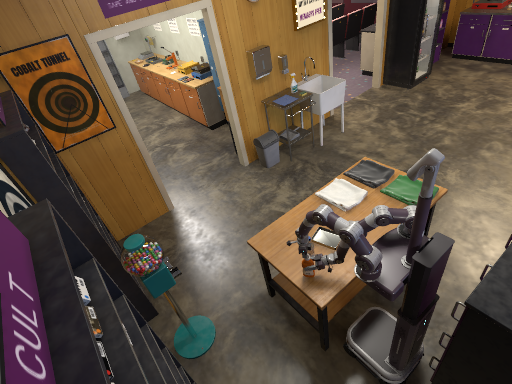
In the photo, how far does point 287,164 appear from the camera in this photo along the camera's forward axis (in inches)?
177.45

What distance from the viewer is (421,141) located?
435.7 centimetres

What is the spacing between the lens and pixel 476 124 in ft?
14.562

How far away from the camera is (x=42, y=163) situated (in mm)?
1818

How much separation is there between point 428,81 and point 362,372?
553.0 cm

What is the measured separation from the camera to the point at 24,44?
2.555m

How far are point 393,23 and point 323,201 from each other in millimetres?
4369

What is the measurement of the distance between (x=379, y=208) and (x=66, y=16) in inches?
118.22

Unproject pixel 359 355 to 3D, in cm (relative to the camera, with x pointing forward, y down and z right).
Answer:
(220.6, 118.9, 75.3)

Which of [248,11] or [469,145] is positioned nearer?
[248,11]

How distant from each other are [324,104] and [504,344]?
11.931 feet

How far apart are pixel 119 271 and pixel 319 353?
1.742 m

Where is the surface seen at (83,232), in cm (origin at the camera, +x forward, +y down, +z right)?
(215.0, 28.7, -122.2)

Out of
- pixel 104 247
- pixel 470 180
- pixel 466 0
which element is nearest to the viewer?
pixel 104 247

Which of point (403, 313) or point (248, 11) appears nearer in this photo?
point (403, 313)

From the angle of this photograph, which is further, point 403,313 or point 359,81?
point 359,81

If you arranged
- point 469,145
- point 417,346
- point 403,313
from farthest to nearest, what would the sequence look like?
point 469,145 > point 417,346 > point 403,313

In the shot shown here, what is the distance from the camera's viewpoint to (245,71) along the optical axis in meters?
3.976

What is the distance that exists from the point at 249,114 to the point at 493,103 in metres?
3.885

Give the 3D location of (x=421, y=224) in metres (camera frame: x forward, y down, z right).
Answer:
(1.347, 0.144, 0.735)

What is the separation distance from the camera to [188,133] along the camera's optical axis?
5.898 metres

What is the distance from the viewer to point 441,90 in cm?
542.3

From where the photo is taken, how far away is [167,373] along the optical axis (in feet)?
4.601
